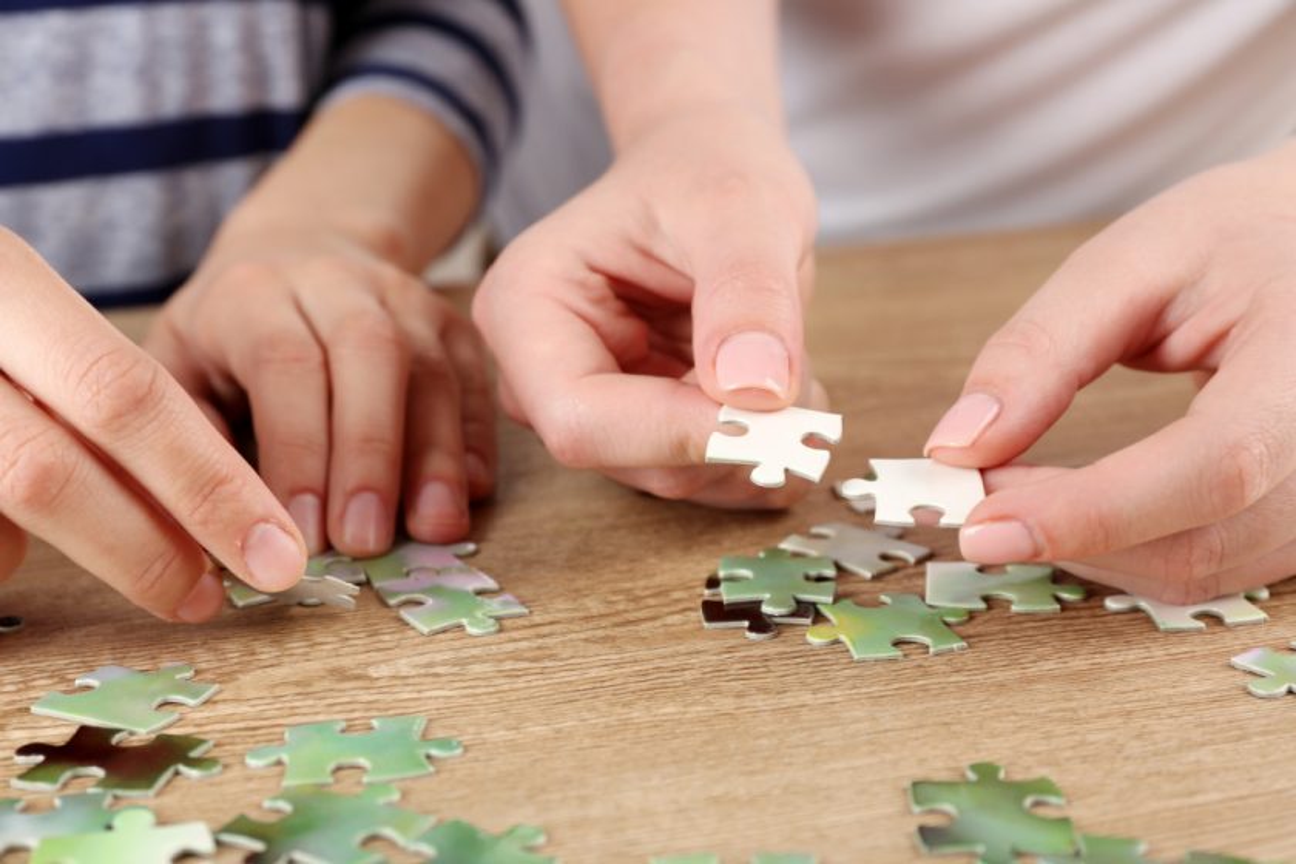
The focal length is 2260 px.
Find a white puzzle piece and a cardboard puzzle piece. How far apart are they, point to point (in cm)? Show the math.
White puzzle piece: pixel (775, 443), depth ≈ 32.5 cm
Cardboard puzzle piece: pixel (355, 752), depth ≈ 29.6 cm
Difference in the image plane ≈ 6.9 cm
Depth difference = 32.5 − 29.6 = 2.9 cm
Distance = √(difference in the image plane² + depth difference²) = √(6.9² + 2.9²) = 7.5 cm
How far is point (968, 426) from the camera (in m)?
0.325
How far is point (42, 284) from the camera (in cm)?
31.7
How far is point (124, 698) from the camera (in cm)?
31.0
